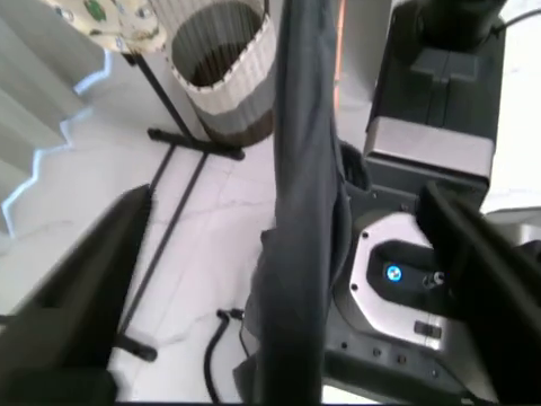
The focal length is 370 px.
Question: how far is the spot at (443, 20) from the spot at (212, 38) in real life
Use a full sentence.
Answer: The vector from the spot at (212, 38) to the spot at (443, 20) has a length of 1.017 m.

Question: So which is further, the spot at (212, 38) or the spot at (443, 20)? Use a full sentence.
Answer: Of the pair the spot at (212, 38) and the spot at (443, 20), the one farther out is the spot at (212, 38).

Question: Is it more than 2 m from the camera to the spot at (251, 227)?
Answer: No

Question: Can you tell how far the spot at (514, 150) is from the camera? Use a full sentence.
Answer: The camera is separated from the spot at (514, 150) by 1.098 m.

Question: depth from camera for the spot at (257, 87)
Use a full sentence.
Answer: The spot at (257, 87) lies at roughly 1.038 m from the camera.

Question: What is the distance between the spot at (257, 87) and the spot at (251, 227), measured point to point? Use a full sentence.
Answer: The vector from the spot at (257, 87) to the spot at (251, 227) has a length of 0.443 m.

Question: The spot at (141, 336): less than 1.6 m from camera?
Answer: Yes

